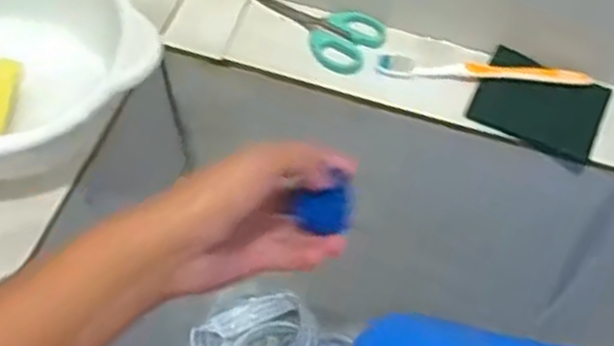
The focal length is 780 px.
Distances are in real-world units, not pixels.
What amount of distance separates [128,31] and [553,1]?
333 mm

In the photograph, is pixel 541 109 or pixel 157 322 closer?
pixel 541 109

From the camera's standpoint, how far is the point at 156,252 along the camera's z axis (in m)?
0.372

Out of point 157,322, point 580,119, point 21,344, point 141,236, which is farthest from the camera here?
point 157,322

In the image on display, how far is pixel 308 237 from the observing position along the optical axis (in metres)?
0.445

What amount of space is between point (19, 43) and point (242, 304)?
0.433m

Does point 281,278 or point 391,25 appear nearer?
point 391,25

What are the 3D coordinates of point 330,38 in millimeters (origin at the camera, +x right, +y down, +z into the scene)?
(20, -115, 663)

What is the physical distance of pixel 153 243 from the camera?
37.1cm

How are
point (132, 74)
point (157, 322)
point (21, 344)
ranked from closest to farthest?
point (21, 344), point (132, 74), point (157, 322)

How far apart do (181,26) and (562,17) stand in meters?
0.316

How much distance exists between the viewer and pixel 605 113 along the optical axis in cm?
62.8

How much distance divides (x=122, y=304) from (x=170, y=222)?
0.044 m

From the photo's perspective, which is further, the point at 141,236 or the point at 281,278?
the point at 281,278

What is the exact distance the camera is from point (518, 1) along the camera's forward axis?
620 millimetres

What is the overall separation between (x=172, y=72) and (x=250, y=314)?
13.48 inches

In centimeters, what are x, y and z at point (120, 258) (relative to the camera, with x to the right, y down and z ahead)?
(-8.6, 4.0, 36.1)

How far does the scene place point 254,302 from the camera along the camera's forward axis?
36.49 inches

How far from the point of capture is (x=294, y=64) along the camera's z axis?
647mm

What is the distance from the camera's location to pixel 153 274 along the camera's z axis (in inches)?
14.74

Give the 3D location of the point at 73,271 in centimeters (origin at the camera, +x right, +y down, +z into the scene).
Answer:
(-10.4, 4.4, 34.9)

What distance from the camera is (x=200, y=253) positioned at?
38.9 cm

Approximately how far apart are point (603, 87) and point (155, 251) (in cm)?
43.2
